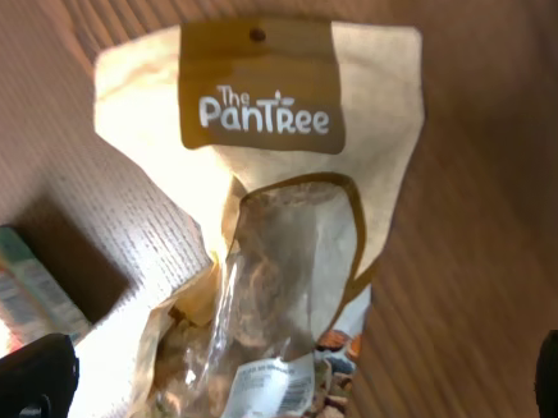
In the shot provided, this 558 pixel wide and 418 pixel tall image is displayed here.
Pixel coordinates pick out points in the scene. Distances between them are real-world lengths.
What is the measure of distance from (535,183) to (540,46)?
6.6cm

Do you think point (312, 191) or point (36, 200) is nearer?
point (312, 191)

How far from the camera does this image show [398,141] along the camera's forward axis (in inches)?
8.04

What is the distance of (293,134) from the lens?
0.168 metres

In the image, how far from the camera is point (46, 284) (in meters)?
0.210

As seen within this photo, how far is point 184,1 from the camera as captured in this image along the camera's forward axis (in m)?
0.204

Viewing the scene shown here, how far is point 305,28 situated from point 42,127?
14.4 cm

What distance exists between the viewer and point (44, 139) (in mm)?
217

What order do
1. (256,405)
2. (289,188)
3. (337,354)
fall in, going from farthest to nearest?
(337,354)
(256,405)
(289,188)

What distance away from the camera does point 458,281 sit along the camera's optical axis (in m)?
0.217

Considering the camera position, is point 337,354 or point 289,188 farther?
point 337,354

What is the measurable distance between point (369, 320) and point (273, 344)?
0.192 feet

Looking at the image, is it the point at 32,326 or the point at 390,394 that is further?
the point at 390,394

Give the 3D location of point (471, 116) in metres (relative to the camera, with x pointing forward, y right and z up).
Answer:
(0.206, 0.095, 0.045)

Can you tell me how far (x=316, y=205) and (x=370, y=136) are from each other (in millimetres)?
41

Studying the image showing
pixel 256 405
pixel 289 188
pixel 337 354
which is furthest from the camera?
pixel 337 354

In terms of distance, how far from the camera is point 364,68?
19.1cm

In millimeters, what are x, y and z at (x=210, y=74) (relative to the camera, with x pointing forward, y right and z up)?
(168, -28, 54)

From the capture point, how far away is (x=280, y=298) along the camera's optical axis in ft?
0.618

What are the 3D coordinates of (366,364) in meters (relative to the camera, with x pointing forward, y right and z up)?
(0.225, 0.048, -0.085)

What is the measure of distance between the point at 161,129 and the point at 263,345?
0.105 metres

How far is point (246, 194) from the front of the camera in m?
0.162

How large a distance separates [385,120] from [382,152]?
15 mm
